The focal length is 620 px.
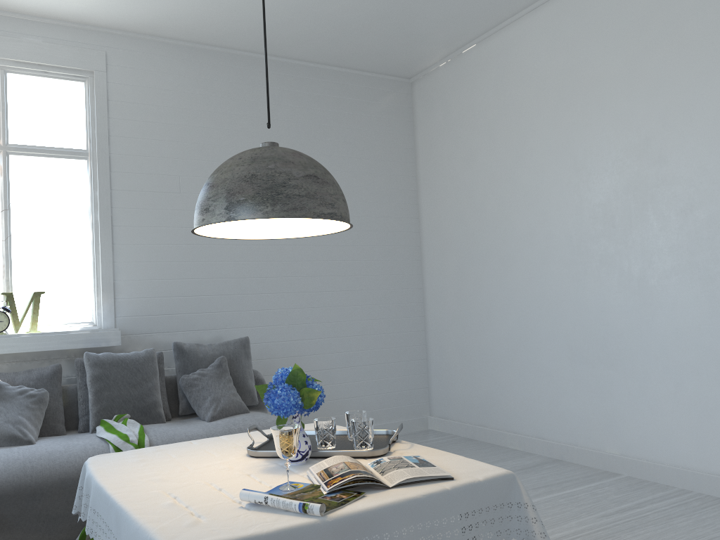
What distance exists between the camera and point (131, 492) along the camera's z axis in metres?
2.05

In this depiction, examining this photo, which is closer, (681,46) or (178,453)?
(178,453)

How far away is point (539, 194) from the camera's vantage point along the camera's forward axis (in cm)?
510

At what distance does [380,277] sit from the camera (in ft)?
20.7

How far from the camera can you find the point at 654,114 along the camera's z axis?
4.19 m

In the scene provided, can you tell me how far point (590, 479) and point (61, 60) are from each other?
201 inches

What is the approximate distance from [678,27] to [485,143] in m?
1.90

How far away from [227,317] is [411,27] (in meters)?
2.98

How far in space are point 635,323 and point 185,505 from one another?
3499 mm

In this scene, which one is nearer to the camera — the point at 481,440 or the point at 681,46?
the point at 681,46

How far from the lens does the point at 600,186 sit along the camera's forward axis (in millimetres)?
4584

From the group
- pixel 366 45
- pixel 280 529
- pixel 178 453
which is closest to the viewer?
pixel 280 529

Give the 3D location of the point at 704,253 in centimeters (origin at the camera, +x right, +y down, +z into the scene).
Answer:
(217, -17, 391)

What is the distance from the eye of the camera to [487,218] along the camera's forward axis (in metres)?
5.65

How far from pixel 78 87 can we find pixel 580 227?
163 inches

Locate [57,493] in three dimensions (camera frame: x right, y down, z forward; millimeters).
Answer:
(-1698, 1189, 3498)

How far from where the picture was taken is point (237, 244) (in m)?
5.57

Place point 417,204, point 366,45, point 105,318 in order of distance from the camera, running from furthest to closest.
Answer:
point 417,204
point 366,45
point 105,318

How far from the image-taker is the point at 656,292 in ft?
13.8

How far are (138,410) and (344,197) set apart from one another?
2.85m

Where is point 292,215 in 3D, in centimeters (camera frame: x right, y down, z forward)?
(-22, -22, 208)

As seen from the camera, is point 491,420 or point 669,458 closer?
point 669,458

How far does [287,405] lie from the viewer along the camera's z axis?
2.22 m
